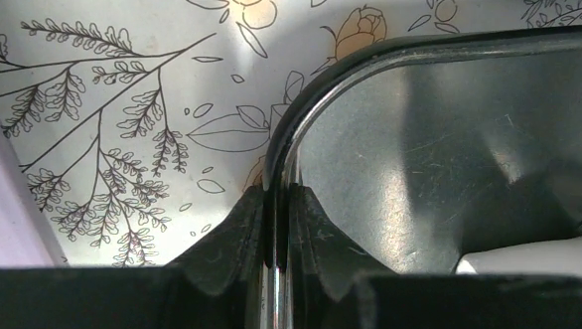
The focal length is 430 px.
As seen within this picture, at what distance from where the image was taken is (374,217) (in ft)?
0.578

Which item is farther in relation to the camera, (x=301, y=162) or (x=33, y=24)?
(x=301, y=162)

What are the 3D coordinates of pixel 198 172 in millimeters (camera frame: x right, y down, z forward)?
(-30, 2, 139)

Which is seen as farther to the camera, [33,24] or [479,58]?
[479,58]

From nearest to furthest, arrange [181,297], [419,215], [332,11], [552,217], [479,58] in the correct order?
[181,297] < [332,11] < [479,58] < [419,215] < [552,217]

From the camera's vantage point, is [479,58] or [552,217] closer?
[479,58]

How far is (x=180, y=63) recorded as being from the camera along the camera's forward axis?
0.116 metres

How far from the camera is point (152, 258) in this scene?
154 millimetres

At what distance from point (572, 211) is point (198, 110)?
199mm

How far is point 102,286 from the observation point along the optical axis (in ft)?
0.109

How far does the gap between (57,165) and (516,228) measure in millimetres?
203

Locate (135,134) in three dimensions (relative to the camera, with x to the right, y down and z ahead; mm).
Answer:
(-46, -9, 124)

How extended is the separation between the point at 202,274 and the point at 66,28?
0.240 ft

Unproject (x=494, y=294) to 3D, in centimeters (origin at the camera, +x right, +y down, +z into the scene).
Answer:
(1.6, 1.0, 3.3)

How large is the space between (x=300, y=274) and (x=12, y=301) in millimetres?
49

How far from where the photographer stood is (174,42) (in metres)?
0.113

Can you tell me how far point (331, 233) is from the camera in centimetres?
9.8

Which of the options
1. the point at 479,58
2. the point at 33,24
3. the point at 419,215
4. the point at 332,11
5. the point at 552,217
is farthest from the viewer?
the point at 552,217

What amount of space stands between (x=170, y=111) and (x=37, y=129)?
0.036m

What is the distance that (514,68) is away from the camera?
155 mm

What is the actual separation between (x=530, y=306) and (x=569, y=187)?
210 mm

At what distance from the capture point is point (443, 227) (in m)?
0.194

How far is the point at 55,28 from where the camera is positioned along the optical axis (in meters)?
0.102
